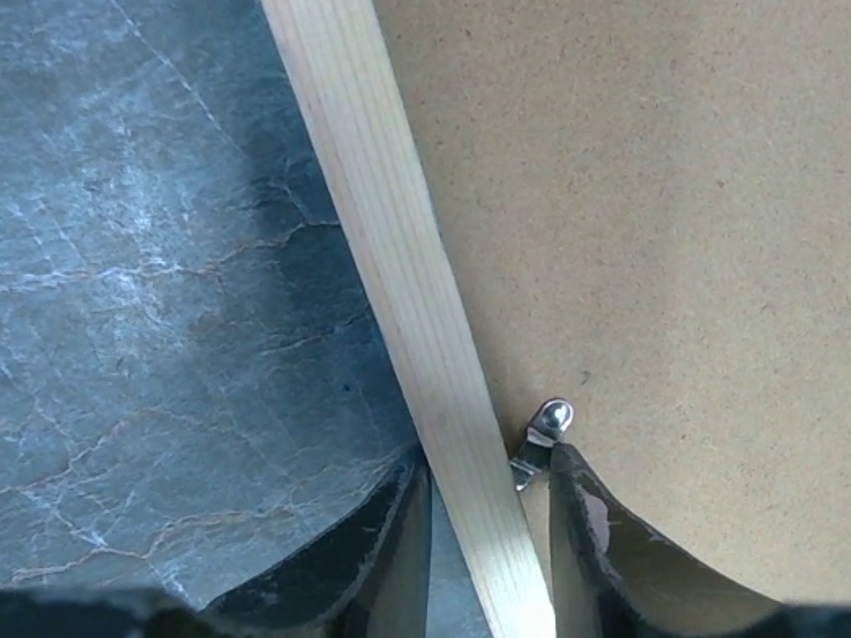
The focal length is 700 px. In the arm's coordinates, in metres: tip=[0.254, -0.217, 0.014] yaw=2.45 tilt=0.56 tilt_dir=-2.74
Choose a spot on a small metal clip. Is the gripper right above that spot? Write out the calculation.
Small metal clip: at (552, 418)
Where the gripper would land: (486, 455)
Gap right in the picture ~ 0.016 m
Gap up in the picture ~ 0.006 m
Picture right, in the arm's axes = (cos(yaw), sin(yaw)) = (cos(2.45), sin(2.45)) = (-0.770, 0.638)
Picture up, in the arm's axes = (-sin(yaw), cos(yaw)) = (-0.638, -0.770)
Move = gap right * picture right + gap up * picture up = 0.016 * (-0.770, 0.638) + 0.006 * (-0.638, -0.770) = (-0.016, 0.006) m
Target = tip + move = (0.254, -0.217) + (-0.016, 0.006) = (0.238, -0.211) m
Length of the move = sqrt((-0.016)**2 + 0.006**2) = 0.017 m
Lined up (within 0.02 m)? 0.017 < 0.02, so yes
